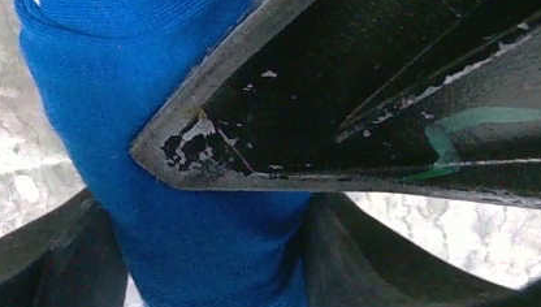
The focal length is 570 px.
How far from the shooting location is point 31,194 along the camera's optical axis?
14.9 centimetres

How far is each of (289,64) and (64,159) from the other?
0.086 metres

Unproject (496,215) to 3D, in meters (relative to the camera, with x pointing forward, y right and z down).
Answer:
(0.189, 0.073, 0.020)

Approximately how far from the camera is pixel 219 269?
0.115 metres

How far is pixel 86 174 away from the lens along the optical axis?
104 millimetres

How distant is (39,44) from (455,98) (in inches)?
2.57

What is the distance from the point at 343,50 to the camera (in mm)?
80

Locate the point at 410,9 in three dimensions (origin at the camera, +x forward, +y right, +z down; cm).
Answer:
(7.5, 1.9, -1.9)

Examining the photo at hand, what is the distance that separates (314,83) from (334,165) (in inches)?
0.61

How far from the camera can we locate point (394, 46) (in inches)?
3.11

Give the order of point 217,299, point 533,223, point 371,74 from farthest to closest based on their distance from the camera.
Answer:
point 533,223, point 217,299, point 371,74

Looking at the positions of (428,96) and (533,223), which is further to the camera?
(533,223)

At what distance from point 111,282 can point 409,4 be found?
81 millimetres

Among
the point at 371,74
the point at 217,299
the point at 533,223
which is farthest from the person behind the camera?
the point at 533,223

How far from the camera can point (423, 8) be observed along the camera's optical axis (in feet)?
0.246

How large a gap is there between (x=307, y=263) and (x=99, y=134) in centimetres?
5.2

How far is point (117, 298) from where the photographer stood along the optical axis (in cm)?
12.6

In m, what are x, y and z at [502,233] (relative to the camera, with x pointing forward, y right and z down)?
(0.195, 0.077, 0.026)

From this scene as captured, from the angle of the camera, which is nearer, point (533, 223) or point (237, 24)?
point (237, 24)

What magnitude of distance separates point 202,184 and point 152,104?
1.6 centimetres

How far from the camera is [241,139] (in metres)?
0.092

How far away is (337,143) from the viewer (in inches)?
3.55

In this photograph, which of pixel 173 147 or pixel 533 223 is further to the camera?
pixel 533 223
